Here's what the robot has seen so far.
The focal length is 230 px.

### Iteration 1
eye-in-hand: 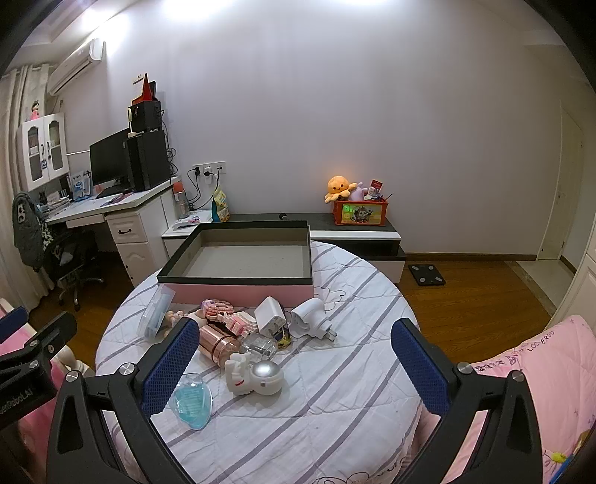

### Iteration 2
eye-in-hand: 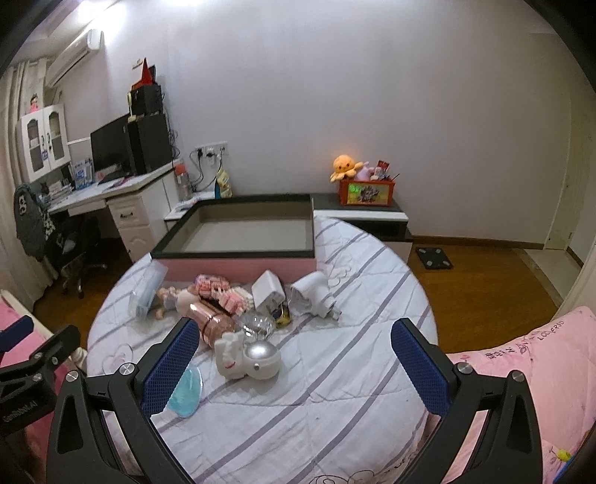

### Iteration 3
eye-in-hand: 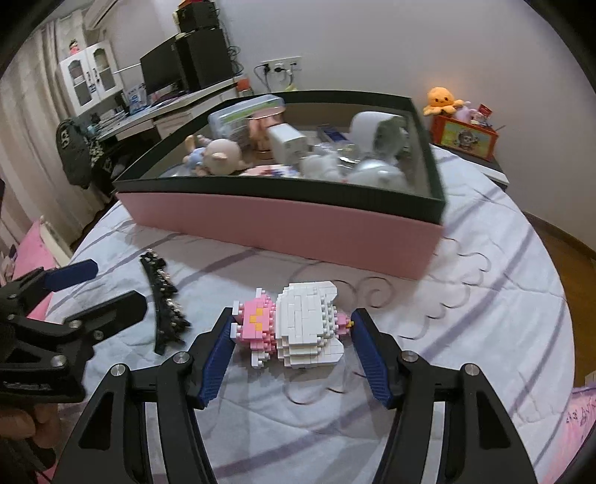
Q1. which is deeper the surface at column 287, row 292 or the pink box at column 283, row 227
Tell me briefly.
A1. The pink box at column 283, row 227, by depth.

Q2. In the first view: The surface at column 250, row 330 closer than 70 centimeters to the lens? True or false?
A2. True.

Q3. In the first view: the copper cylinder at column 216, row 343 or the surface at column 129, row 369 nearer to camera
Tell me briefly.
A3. Closer: the surface at column 129, row 369

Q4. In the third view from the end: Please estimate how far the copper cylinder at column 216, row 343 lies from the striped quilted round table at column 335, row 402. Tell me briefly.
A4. About 16.6 centimeters apart.

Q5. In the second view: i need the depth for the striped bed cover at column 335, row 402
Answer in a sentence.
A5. I'd estimate 19.7 centimeters.

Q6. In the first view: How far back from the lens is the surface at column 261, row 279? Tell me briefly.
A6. Close to 35.7 centimeters.

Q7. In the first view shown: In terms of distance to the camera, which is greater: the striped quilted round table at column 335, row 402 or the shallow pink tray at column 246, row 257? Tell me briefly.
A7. the shallow pink tray

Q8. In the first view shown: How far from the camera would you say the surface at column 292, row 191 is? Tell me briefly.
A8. Around 151.3 centimeters.

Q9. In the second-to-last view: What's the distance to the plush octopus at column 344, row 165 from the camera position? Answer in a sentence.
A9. I'd estimate 124.4 centimeters.

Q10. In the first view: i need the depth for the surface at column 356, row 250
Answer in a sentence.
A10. The depth is 131.4 centimeters.

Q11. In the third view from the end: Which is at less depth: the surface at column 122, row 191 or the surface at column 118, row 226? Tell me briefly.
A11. Should be the surface at column 118, row 226.

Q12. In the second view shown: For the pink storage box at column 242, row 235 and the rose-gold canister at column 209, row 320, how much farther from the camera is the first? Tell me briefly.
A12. 22.6 centimeters.

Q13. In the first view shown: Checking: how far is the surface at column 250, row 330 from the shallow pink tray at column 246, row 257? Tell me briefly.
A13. Estimated: 22.9 centimeters.

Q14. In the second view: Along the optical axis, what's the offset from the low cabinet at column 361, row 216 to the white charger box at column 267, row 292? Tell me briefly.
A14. Approximately -91.9 centimeters.

